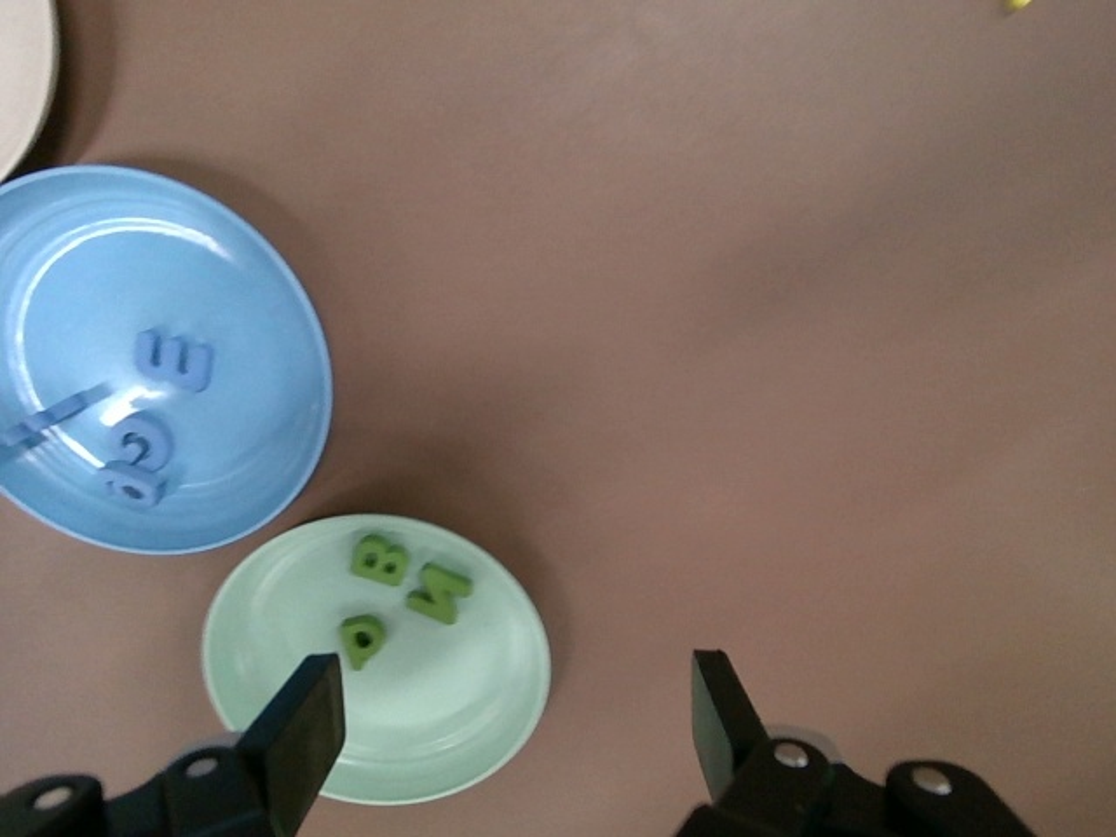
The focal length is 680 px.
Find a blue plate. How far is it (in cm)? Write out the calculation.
Pixel: (168, 387)
Endpoints: (165, 178), (165, 551)
Apparent span = 551 - 178 = 373 px
Actual span ≈ 19.4 cm
Distance = focal length · actual span / apparent span = 680 · 19.4 / 373 = 35.4 cm
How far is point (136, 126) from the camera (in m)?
0.325
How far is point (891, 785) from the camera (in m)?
0.099
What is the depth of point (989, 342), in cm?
36.9
